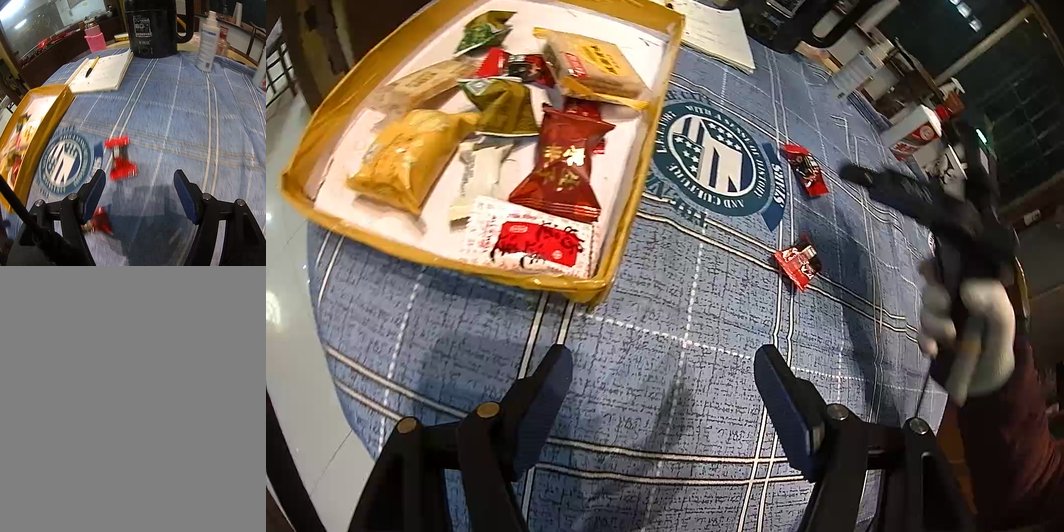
Query: The red snack wrapper at (121, 157) and the spot at (59, 104): which one is nearer to the camera?
Result: the red snack wrapper at (121, 157)
Query: Estimate the camera's range to the spot at (155, 88). (in cm)
Result: 24.4 centimeters
Query: For this image, is the camera closer to the spot at (142, 205) or not, when compared with the spot at (136, 97)? (yes/no)
Result: yes
Query: How much distance separates the camera from the spot at (115, 204) (cm)?
Result: 14.5 centimeters
Query: Is distance camera to the spot at (122, 40) smaller than 30 centimeters? (yes/no)
Result: no
